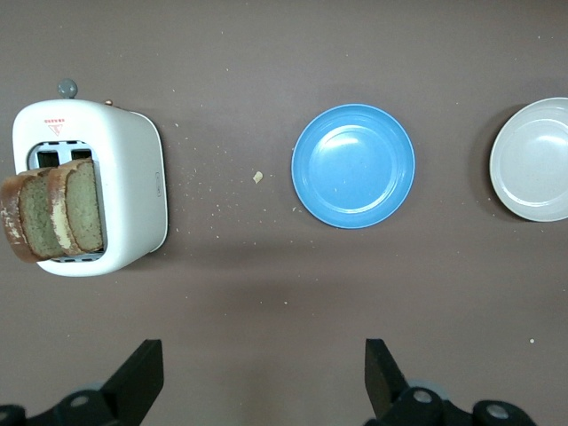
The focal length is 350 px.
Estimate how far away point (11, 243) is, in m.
0.36
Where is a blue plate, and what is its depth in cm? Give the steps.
Position in the image: (353, 153)
Edge pixels: (353, 104), (353, 228)
Apparent span = 228 − 104 = 124 px
True span ≈ 19.9 cm
Distance = focal length × true span ÷ apparent span = 350 × 19.9 ÷ 124 = 56.2 cm
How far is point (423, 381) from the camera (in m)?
0.63
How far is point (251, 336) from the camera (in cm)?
61.9
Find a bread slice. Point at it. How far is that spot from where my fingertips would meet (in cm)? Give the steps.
Where the fingertips would meet: at (265, 346), depth ≈ 16.4 cm
Bread slice: at (72, 186), depth ≈ 37.3 cm
Forward = object depth − fingertip depth = 37.3 − 16.4 = 20.9 cm
Right of the fingertips ≈ -22.4 cm
Down from the fingertips ≈ -9.5 cm
Straight-line distance = √(forward² + right² + down²) = √(20.9² + (-22.4)² + (-9.5)²) = 32.1 cm
